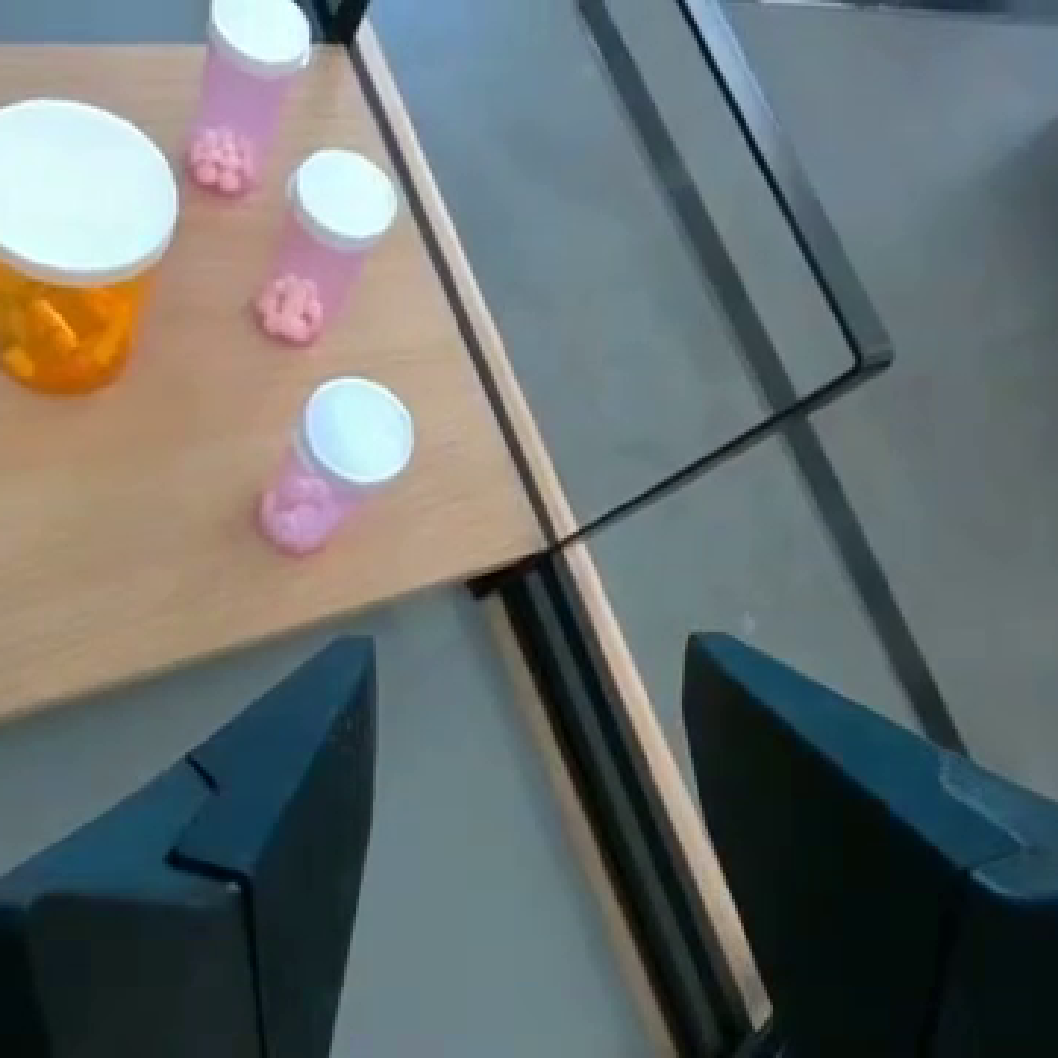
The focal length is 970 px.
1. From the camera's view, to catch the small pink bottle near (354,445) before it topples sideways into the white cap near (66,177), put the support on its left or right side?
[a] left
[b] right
a
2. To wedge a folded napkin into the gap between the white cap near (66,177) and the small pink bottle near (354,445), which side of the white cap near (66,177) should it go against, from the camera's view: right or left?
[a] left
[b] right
b
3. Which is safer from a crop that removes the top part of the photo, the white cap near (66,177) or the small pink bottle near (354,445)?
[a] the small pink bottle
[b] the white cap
a
